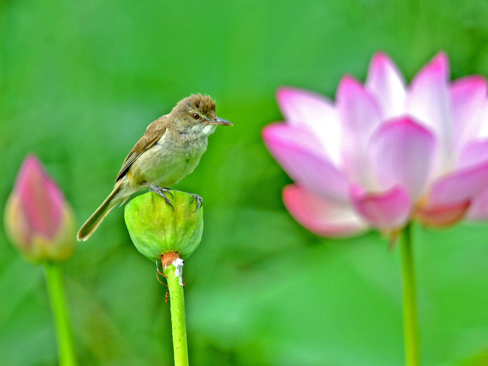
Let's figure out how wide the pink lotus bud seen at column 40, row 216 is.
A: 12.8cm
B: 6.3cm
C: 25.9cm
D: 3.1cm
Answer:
B: 6.3cm
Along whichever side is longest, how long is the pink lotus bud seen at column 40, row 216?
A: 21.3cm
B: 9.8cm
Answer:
B: 9.8cm
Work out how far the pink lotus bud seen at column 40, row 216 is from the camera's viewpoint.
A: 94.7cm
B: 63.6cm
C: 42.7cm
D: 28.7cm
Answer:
A: 94.7cm
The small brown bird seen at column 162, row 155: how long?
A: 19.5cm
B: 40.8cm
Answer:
A: 19.5cm
